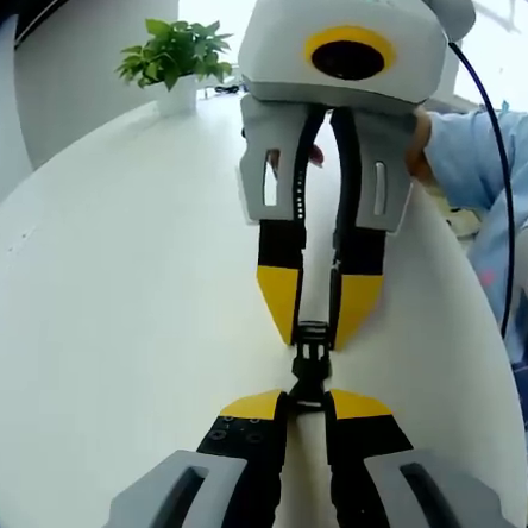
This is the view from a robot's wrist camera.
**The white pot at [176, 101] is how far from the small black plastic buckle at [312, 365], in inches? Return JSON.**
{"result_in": 32.9}

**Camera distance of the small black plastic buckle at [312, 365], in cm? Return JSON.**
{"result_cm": 13.3}

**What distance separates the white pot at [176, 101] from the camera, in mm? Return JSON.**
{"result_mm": 579}

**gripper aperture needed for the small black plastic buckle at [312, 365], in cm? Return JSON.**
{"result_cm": 2.1}

